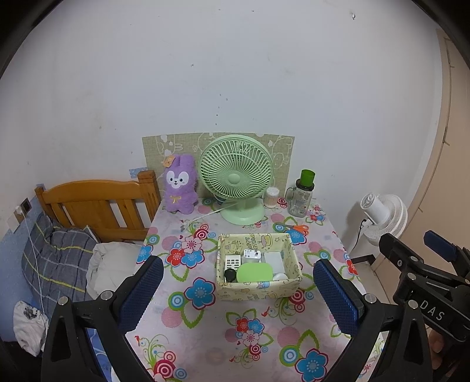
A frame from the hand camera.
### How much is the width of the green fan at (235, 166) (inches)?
8.4 in

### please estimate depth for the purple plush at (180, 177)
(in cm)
63.7 cm

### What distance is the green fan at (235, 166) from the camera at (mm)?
470 mm

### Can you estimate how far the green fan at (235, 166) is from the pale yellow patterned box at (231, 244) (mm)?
214 mm

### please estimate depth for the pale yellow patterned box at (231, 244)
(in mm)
497 mm

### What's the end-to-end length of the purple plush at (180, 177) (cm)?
21.9 cm

